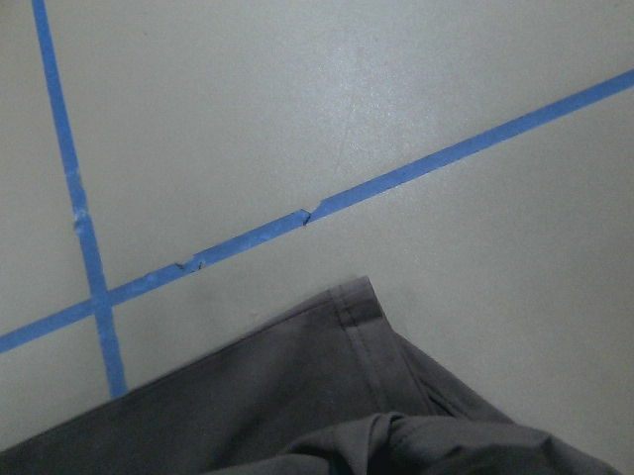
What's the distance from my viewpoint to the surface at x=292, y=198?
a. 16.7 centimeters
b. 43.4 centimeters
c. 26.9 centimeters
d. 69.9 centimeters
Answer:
c.
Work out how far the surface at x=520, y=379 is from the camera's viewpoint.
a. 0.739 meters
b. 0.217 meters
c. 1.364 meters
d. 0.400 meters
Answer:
b.
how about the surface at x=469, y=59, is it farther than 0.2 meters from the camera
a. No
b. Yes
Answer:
b.
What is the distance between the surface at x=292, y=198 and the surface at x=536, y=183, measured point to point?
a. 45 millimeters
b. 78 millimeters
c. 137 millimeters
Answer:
c.
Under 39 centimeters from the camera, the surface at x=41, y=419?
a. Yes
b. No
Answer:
a.
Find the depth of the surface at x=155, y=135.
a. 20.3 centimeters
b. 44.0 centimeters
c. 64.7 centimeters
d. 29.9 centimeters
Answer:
d.
